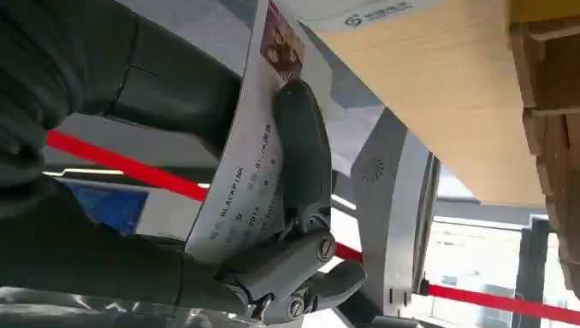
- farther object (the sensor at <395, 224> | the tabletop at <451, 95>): The sensor.
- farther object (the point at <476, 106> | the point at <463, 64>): The point at <476, 106>.
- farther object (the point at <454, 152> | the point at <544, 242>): The point at <544, 242>.
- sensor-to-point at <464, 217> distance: 3.05 m.
